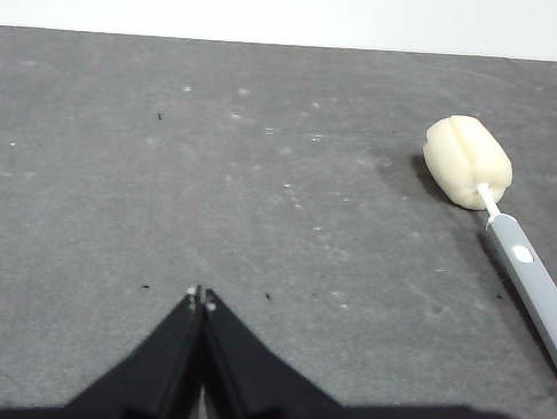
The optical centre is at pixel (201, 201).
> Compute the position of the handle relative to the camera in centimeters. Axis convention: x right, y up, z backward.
19.7, -4.5, -31.4
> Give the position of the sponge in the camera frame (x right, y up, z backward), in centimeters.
19.7, 3.5, -39.3
